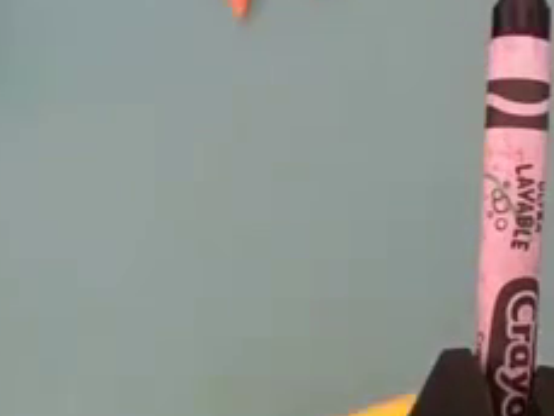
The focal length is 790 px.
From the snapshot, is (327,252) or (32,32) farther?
(32,32)

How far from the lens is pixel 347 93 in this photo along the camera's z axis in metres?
0.259

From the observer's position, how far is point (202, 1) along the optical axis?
29.5 cm

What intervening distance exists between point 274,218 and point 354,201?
2.8 centimetres

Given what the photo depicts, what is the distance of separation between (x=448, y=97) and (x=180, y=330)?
116 millimetres

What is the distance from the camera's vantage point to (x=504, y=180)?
0.297ft

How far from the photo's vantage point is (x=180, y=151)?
0.935 ft

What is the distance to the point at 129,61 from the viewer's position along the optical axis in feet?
0.998

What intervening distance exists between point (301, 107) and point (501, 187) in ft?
0.586

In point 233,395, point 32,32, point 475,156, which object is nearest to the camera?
point 475,156

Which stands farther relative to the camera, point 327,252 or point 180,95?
point 180,95

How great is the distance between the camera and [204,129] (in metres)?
0.282

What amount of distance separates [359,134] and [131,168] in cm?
8.6

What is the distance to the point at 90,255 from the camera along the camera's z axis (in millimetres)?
293

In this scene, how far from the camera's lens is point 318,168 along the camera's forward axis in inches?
10.15

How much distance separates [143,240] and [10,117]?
0.081 m

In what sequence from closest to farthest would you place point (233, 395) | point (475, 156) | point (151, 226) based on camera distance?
point (475, 156) → point (233, 395) → point (151, 226)

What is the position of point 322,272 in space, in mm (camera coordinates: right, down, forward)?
(15, 20, 248)

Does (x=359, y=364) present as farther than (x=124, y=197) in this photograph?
No

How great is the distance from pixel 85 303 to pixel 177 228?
0.043m

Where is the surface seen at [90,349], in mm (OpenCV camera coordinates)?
(-63, 49, 284)

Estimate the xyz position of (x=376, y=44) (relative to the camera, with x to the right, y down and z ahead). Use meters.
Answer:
(0.033, -0.053, 0.258)

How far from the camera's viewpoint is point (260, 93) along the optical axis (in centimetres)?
27.5
